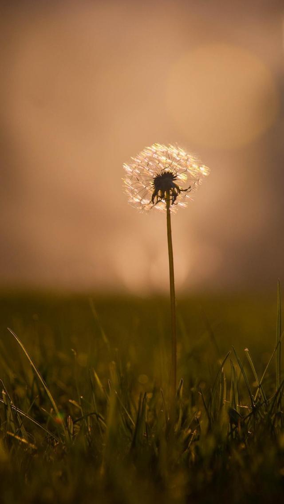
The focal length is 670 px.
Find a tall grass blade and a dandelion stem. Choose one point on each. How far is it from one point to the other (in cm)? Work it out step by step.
Tall grass blade: at (44, 384), depth ≈ 36.6 cm
Dandelion stem: at (172, 304), depth ≈ 34.1 cm
Difference across the image ≈ 8.3 cm
Depth difference = 36.6 − 34.1 = 2.5 cm
Straight-line distance = √(difference across the image² + depth difference²) = √(8.3² + 2.5²) = 8.7 cm
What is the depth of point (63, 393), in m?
0.48
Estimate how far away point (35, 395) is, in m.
0.45
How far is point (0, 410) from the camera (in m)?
0.41
